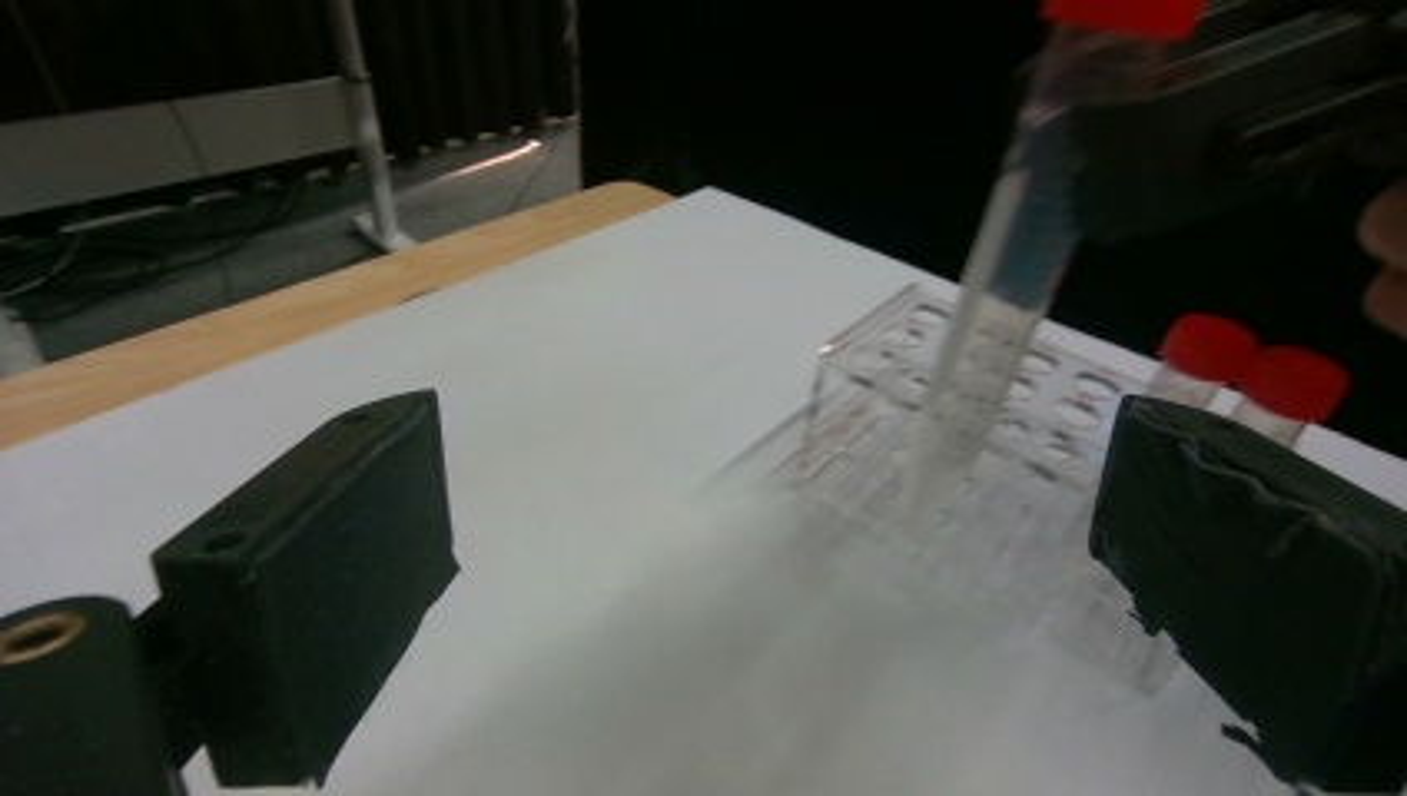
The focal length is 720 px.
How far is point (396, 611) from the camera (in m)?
0.079
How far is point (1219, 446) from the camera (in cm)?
7.5
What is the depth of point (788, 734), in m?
0.231
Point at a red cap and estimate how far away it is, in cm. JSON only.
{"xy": [1295, 379], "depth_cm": 18.5}
